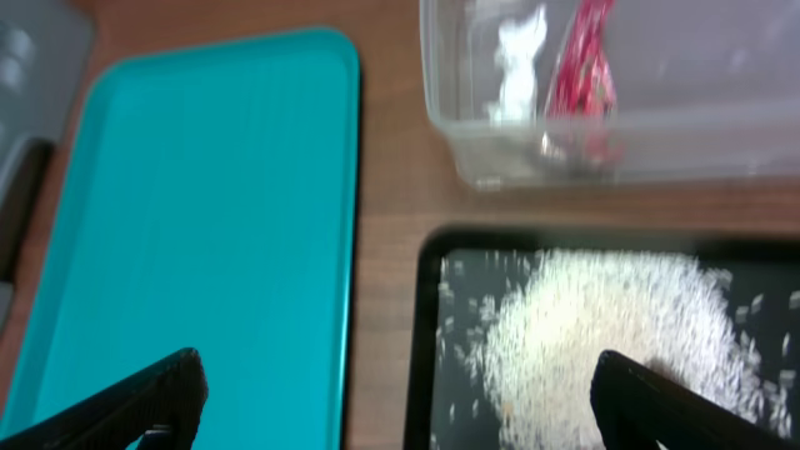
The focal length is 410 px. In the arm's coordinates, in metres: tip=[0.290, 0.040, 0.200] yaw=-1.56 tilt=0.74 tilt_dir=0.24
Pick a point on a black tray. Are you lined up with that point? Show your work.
Black tray: at (759, 258)
Where the gripper would land, going straight down: (457, 353)
Error right in the picture ≈ 0.197 m
Error up in the picture ≈ 0.060 m
Picture right, in the arm's axes = (cos(yaw), sin(yaw)) = (cos(-1.56), sin(-1.56)) = (0.011, -1.000)
Picture up, in the arm's axes = (-sin(yaw), cos(yaw)) = (1.000, 0.011)
Move = error right × picture right + error up × picture up = 0.197 × (0.011, -1.000) + 0.060 × (1.000, 0.011) = (0.062, -0.196) m
Target = tip + move = (0.290, 0.040) + (0.062, -0.196) = (0.352, -0.156) m
Length of the move = √(0.062² + (-0.196)²) = 0.206 m
Lined up (within 0.02 m)? 0.206 ≥ 0.02, so no
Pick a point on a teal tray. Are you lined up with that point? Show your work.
Teal tray: at (201, 251)
Where the gripper would land, going straight down: (457, 353)
Error right in the picture ≈ -0.222 m
Error up in the picture ≈ 0.084 m
Picture right, in the arm's axes = (cos(yaw), sin(yaw)) = (cos(-1.56), sin(-1.56)) = (0.011, -1.000)
Picture up, in the arm's axes = (-sin(yaw), cos(yaw)) = (1.000, 0.011)
Move = error right × picture right + error up × picture up = -0.222 × (0.011, -1.000) + 0.084 × (1.000, 0.011) = (0.082, 0.223) m
Target = tip + move = (0.290, 0.040) + (0.082, 0.223) = (0.372, 0.263) m
Length of the move = √(0.082² + 0.223²) = 0.238 m
Lined up (within 0.02 m)? 0.238 ≥ 0.02, so no
